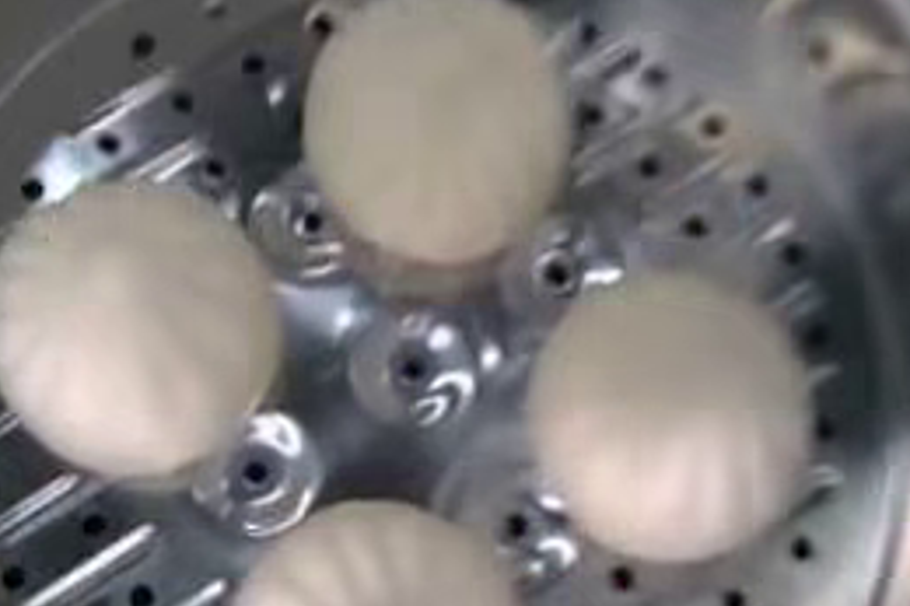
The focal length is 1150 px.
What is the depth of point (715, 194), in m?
0.337
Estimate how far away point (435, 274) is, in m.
0.322
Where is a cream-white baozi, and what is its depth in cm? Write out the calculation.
Pixel: (131, 334)
Edge pixels: (67, 200), (197, 460)
Apparent size = sqrt((197 - 67)^2 + (460 - 200)^2) = 291 px
True size ≈ 7.1 cm
Distance = focal length * true size / apparent size = 1150 * 7.1 / 291 = 28.1 cm
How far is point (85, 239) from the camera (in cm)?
27.4
